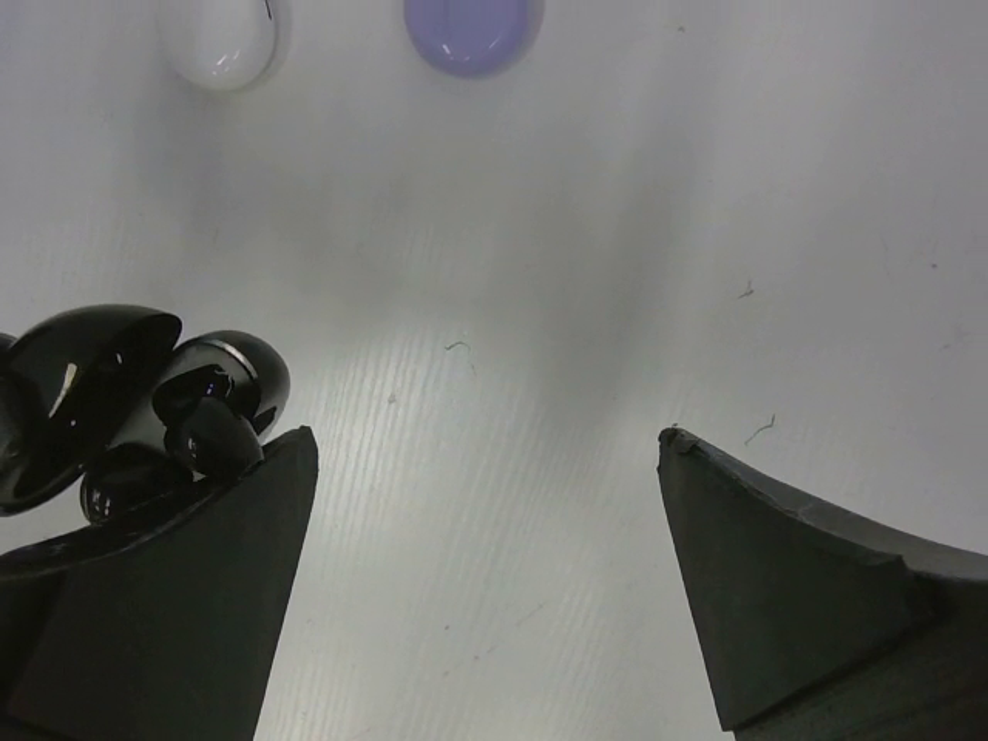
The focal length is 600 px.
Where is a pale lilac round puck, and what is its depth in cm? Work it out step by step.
Position in the image: (468, 37)
Edges: (411, 38), (525, 38)
Size in the image = 525 - 411 = 114 px
True size ~ 4.5 cm
Depth = focal length * true size / size in the image = 600 * 4.5 / 114 = 23.7 cm
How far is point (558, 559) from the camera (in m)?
0.277
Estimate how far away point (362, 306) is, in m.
0.271
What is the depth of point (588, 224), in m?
0.253
